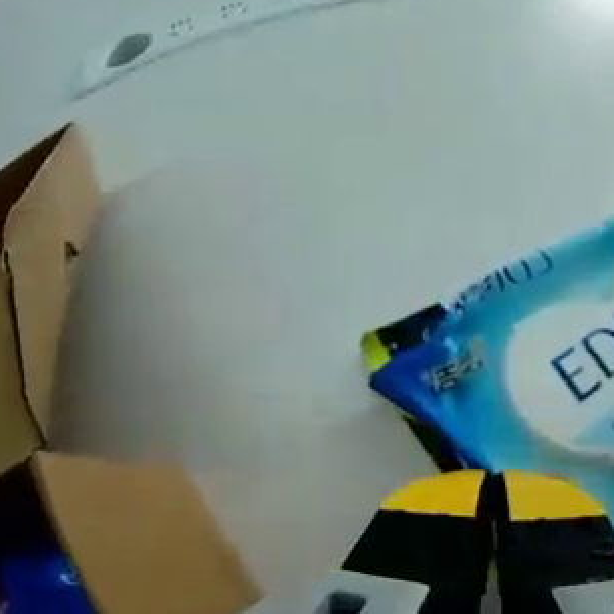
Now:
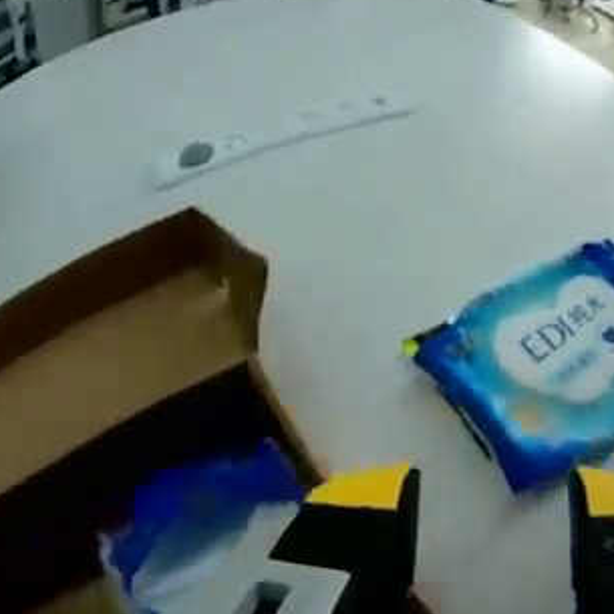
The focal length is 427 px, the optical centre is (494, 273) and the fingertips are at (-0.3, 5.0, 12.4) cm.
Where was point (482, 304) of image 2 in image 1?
[493, 290]
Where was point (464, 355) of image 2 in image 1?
[451, 386]
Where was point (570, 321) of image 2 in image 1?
out of view
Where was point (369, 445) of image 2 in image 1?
[301, 518]
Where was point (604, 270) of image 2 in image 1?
out of view
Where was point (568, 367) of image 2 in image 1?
out of view
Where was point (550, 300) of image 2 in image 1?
[606, 287]
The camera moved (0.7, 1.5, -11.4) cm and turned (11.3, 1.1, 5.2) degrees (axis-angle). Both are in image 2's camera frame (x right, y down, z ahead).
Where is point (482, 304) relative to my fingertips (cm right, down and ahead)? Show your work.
Match in image 1: (493, 290)
Lens distortion: small
Corrected for the turn = (493, 290) rotated by (-11.3, -1.1, -5.2) degrees = (490, 376)
Disparity in y = 376 − 304 = 72 px
Pixels from centre = 376 − 273 = 103 px
Depth = (focal length × move down − pixels from centre × move ahead) ÷ disparity = (427 × 1.5 − 103 × (-11.4)) ÷ 72 = (640.5 − (-1174.2)) ÷ 72 = 1814.7 ÷ 72 = 25.2 cm
Right of the camera = (x − centre x) × depth ÷ focal length = (482 − 494) × 25.2 ÷ 427 = -0.7 cm
Down from the camera = (y − centre y) × depth ÷ focal length = (304 − 273) × 25.2 ÷ 427 = 1.8 cm
Offset = (right, down, depth) − fingertips = (-0.7, 1.8, 25.2) − (-0.3, 5.0, 12.4) = (-0.4, -3.2, 12.8) cm
Between the fingers? no
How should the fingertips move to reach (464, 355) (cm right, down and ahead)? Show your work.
Match in image 1: (451, 386)
Lens distortion: small
Corrected for the turn = (451, 386) rotated by (-11.3, -1.1, -5.2) degrees = (454, 487)
Disparity in y = 487 − 355 = 132 px
Pixels from centre = 487 − 273 = 214 px
Depth = (focal length × move down − pixels from centre × move ahead) ÷ disparity = (427 × 1.5 − 214 × (-11.4)) ÷ 132 = (640.5 − (-2439.6)) ÷ 132 = 3080.1 ÷ 132 = 23.3 cm
Right of the camera = (x − centre x) × depth ÷ focal length = (464 − 494) × 23.3 ÷ 427 = -1.6 cm
Down from the camera = (y − centre y) × depth ÷ focal length = (355 − 273) × 23.3 ÷ 427 = 4.5 cm
Offset = (right, down, depth) − fingertips = (-1.6, 4.5, 23.3) − (-0.3, 5.0, 12.4) = (-1.3, -0.5, 10.9) cm
Between the fingers? no
